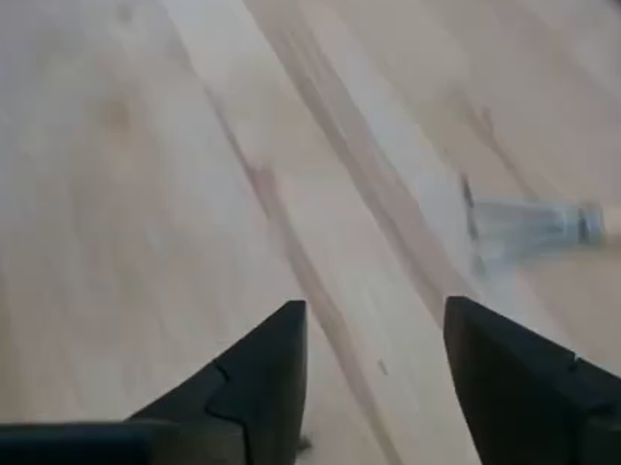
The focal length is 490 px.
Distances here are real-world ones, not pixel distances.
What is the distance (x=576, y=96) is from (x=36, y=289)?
30.4 cm

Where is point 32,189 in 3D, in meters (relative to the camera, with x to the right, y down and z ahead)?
(-0.160, -0.025, 0.283)

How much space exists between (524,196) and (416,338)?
8.9cm

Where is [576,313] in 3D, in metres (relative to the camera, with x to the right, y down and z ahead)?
(0.119, 0.036, 0.211)

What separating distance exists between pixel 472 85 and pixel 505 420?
22.7 cm

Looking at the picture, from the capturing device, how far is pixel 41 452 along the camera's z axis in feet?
0.120

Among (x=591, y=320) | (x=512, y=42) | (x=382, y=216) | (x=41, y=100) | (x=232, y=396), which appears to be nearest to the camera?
(x=232, y=396)

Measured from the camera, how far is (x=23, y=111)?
0.307 meters

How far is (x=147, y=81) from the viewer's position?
11.90 inches

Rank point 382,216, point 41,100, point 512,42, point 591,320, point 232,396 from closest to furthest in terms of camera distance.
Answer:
point 232,396 → point 591,320 → point 382,216 → point 512,42 → point 41,100

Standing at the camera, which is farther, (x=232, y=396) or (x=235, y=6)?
(x=235, y=6)

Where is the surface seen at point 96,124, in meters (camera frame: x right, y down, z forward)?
(-0.128, -0.065, 0.295)

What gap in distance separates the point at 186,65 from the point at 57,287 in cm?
15.1

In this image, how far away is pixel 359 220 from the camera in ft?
0.801

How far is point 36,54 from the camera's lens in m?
0.325

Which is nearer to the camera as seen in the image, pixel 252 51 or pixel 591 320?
pixel 591 320

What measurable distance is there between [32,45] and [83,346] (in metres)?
0.216

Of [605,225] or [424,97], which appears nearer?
[605,225]

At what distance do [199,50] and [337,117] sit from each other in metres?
0.105

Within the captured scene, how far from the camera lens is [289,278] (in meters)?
0.238

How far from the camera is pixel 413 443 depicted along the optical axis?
0.201 metres

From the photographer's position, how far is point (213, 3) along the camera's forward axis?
321 millimetres

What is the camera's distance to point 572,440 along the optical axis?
0.192 feet
